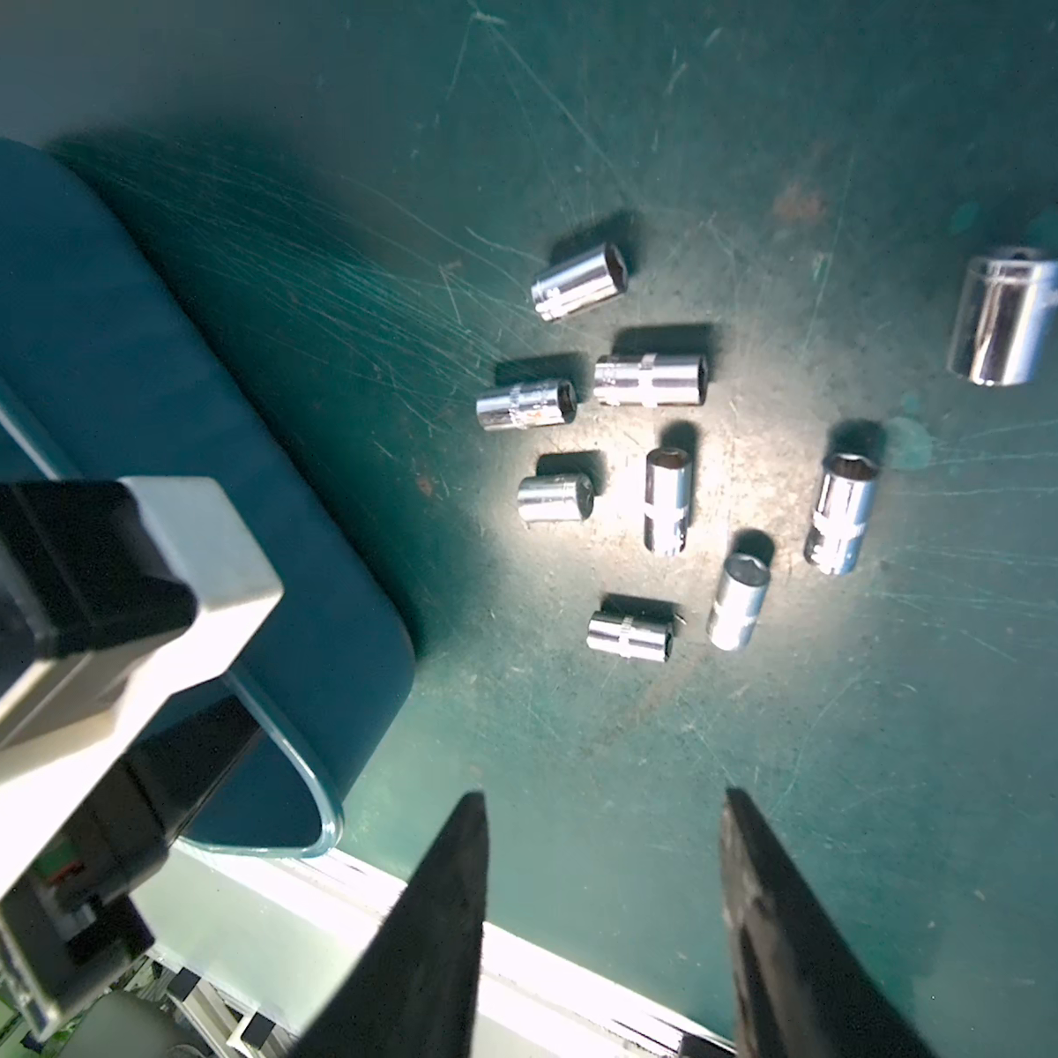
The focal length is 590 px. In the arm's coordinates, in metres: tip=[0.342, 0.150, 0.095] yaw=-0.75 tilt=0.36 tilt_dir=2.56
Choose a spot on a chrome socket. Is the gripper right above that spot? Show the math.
Chrome socket: at (851, 472)
Going straight down, the gripper lands at: (700, 548)
Gap right in the picture ~ 0.032 m
Gap up in the picture ~ 0.032 m
Picture right, in the arm's axes = (cos(yaw), sin(yaw)) = (cos(-0.75), sin(-0.75)) = (0.732, -0.682)
Picture up, in the arm's axes = (-sin(yaw), cos(yaw)) = (0.682, 0.732)
Move = gap right * picture right + gap up * picture up = 0.032 * (0.732, -0.682) + 0.032 * (0.682, 0.732) = (0.045, 0.002) m
Target = tip + move = (0.342, 0.150) + (0.045, 0.002) = (0.387, 0.152) m
Distance to move = sqrt(0.045**2 + 0.002**2) = 0.045 m
Lined up (within 0.02 m)? 0.045 >= 0.02, so no
